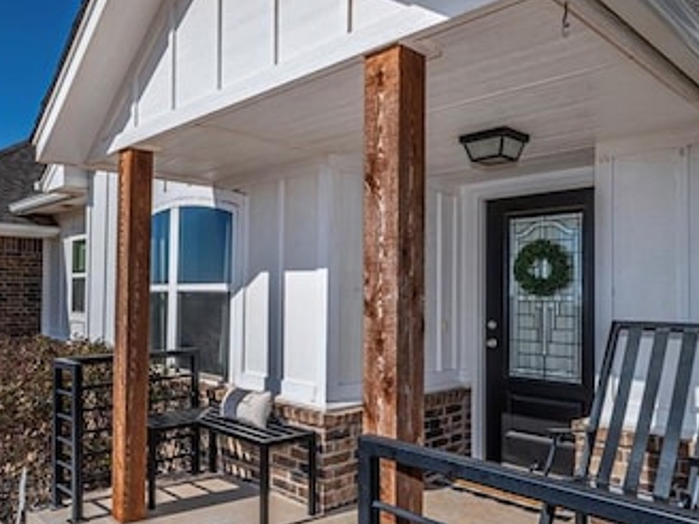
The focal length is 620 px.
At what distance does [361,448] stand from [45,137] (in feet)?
11.7

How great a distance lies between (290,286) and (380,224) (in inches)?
108

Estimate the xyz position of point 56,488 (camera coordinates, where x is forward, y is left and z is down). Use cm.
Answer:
(422, 213, 165)

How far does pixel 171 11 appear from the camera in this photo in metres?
3.67

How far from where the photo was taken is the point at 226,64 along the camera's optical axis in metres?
3.19

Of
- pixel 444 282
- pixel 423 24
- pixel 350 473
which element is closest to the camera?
pixel 423 24

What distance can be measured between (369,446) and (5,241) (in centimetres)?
957

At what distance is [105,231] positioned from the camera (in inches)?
333

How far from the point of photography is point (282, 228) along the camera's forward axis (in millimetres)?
5078

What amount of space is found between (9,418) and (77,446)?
2.53m

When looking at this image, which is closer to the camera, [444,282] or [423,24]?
[423,24]

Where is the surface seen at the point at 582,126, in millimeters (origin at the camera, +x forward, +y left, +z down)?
(3846, -1346, -790)

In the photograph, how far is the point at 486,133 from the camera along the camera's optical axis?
152 inches

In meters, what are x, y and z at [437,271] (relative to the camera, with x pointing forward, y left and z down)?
(5.40, -0.73, 0.09)

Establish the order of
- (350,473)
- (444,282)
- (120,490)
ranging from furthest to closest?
(444,282)
(350,473)
(120,490)

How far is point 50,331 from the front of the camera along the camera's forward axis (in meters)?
9.92

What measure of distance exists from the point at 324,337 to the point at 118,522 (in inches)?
76.0

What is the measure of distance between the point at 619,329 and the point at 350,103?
1930 millimetres

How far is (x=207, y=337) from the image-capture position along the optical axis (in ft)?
19.1

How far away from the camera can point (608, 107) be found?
347cm

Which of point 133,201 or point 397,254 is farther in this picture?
point 133,201

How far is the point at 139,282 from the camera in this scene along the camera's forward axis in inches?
158

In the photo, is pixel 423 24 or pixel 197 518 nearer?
pixel 423 24
